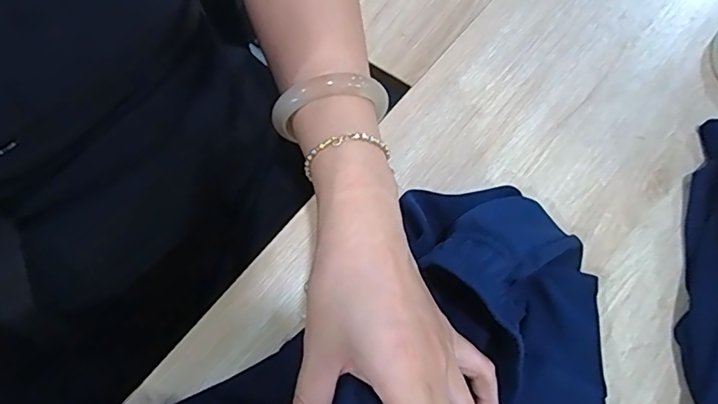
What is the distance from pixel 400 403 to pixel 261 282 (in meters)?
0.16

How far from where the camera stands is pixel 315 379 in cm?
25.4

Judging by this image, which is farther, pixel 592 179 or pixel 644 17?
pixel 644 17

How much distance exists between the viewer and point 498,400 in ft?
0.94

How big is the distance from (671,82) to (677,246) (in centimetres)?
13.7

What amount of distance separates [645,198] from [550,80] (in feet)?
0.38

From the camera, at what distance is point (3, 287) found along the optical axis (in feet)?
0.96

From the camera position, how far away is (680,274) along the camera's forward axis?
1.180 ft

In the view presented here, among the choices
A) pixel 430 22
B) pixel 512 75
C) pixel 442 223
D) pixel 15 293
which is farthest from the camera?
pixel 430 22

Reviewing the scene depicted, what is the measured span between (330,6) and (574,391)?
10.68 inches

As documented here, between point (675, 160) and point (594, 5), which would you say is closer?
point (675, 160)

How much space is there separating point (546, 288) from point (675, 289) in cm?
10.2

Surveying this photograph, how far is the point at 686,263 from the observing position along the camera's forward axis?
36.1 cm

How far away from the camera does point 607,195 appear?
15.09 inches

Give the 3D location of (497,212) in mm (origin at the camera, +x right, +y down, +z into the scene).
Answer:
(88, 6, 326)

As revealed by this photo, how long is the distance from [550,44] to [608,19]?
0.185ft

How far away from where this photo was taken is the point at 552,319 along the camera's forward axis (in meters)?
0.32

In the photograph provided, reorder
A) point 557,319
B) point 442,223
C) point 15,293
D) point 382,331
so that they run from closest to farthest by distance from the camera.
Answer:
point 382,331
point 15,293
point 557,319
point 442,223

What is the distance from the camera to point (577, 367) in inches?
12.45

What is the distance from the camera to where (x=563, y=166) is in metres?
0.39

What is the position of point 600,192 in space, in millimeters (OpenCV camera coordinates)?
(180, -7, 383)

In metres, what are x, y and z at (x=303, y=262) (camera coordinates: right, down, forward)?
(-0.038, 0.042, 0.364)

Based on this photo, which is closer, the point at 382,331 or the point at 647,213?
the point at 382,331
